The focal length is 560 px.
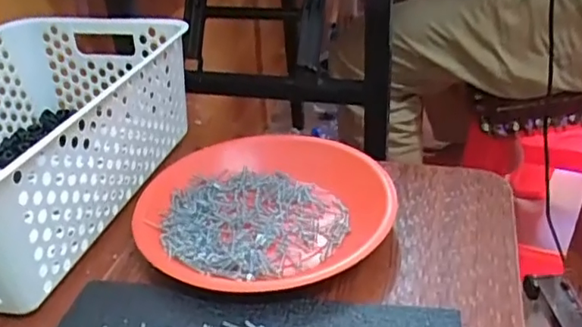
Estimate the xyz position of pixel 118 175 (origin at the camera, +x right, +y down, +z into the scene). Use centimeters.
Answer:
(-13.7, 1.0, 44.9)

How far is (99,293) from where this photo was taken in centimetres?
38.1

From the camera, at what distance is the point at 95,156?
0.410m

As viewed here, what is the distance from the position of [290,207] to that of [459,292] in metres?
0.145

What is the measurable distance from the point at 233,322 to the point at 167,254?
7.5cm

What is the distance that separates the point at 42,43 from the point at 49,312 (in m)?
0.304

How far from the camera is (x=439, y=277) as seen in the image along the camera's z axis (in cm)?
39.5

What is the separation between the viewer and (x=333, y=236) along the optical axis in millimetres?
427

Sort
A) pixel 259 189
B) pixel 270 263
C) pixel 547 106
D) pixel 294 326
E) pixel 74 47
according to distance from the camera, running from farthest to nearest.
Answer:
pixel 547 106
pixel 74 47
pixel 259 189
pixel 270 263
pixel 294 326

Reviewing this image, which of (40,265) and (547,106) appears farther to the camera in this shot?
(547,106)

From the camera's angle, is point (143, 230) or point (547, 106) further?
point (547, 106)

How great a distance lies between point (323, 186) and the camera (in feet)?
1.551

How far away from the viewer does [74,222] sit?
39.9cm

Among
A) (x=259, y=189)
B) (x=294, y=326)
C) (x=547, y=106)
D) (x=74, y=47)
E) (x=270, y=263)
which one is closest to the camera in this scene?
(x=294, y=326)

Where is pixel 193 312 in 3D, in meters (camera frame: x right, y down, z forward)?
(-0.062, 0.095, 0.360)

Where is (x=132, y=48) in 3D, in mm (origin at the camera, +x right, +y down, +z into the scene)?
(-156, -113, 555)

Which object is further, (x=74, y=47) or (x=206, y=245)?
(x=74, y=47)

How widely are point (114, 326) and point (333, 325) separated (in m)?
0.136

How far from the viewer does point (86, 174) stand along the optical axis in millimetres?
405

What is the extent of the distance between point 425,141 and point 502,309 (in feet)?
2.448

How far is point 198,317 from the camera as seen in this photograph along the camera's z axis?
1.166 feet

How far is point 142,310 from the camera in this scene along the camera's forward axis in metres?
0.364

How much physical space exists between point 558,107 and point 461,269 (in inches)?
18.49
